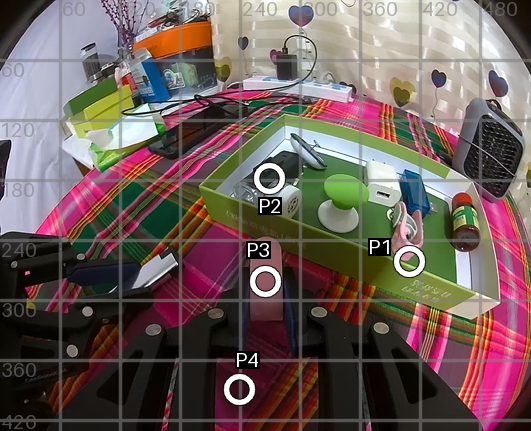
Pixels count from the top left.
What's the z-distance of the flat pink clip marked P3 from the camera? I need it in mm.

104

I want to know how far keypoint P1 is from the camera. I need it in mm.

123

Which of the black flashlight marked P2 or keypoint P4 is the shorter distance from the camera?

keypoint P4

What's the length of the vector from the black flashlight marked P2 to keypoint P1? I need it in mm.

128

